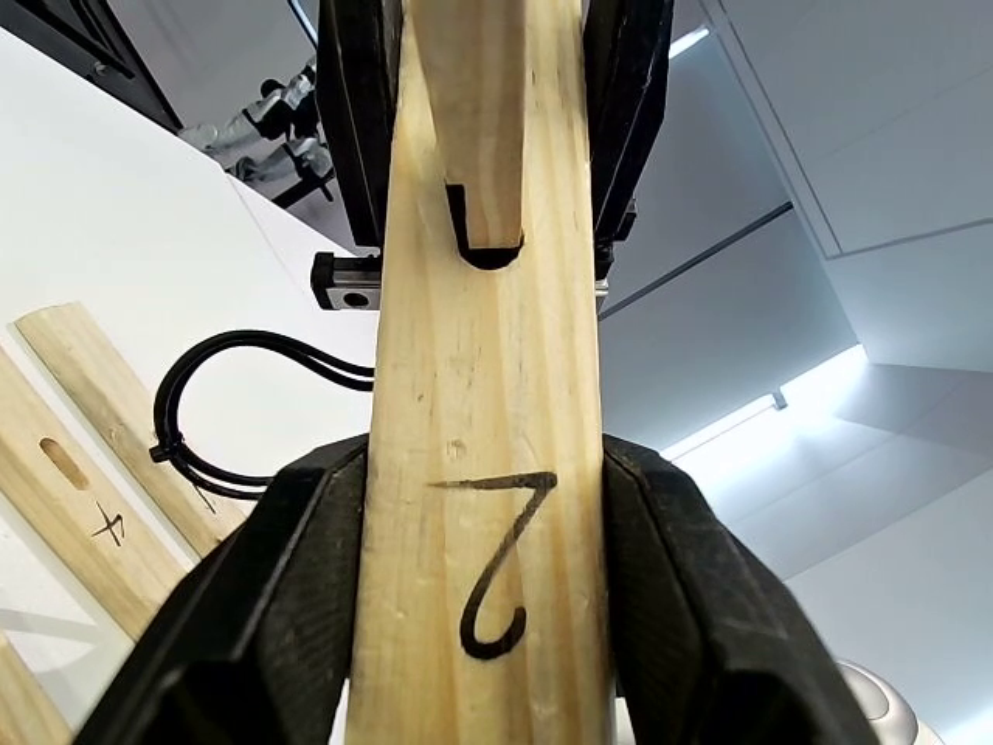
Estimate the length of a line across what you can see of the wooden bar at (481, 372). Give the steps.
Physical span ≈ 4.0 cm
Endpoints: (377, 372), (596, 372)
Span in the image = 596 - 377 = 219 px
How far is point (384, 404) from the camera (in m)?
0.09
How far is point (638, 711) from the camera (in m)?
0.07
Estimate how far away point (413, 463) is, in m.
0.08
